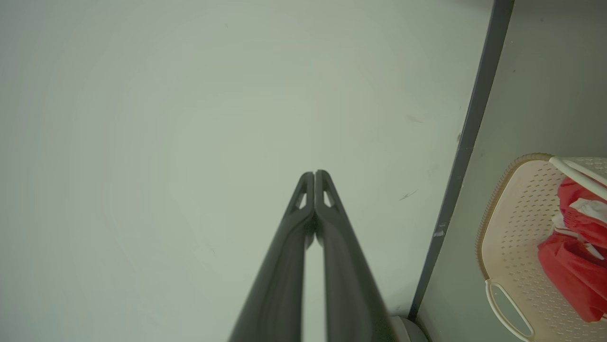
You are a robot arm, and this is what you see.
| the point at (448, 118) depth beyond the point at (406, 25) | 13.0 cm |
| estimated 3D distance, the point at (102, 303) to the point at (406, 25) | 139.8 cm |
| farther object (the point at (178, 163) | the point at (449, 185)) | The point at (449, 185) |
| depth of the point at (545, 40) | 41.4 cm |
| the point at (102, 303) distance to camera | 90.4 cm |
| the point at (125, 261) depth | 77.5 cm |
